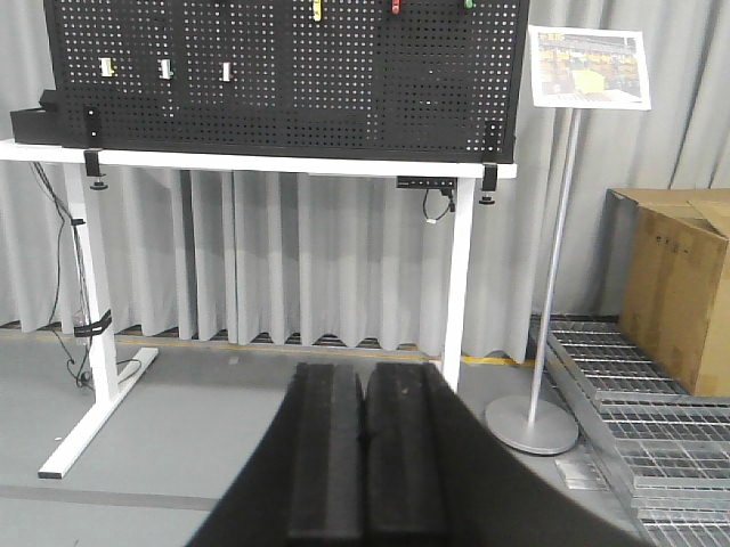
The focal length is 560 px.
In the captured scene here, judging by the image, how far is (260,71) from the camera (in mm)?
1202

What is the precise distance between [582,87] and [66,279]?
1887 millimetres

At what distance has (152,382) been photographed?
193.7 cm

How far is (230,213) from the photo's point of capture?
2.011 m

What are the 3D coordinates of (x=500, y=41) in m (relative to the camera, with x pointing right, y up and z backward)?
(0.280, 0.443, -1.173)

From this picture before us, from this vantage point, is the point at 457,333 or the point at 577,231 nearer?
the point at 457,333

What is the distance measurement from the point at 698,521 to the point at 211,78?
4.964 feet

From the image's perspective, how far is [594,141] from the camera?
6.624ft

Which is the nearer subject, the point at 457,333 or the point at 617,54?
the point at 617,54

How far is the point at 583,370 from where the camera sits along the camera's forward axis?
5.757 ft

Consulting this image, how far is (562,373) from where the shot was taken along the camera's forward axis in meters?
1.803

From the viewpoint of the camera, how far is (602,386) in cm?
164.4

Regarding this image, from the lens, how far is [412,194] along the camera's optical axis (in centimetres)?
197.3

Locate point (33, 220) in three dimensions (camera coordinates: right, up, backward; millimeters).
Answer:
(-1211, 129, -2087)

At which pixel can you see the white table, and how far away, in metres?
(285, 164), 1.244 metres

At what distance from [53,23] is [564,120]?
149.6 centimetres

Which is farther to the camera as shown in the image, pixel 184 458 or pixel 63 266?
pixel 63 266

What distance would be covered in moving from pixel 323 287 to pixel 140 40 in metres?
1.150
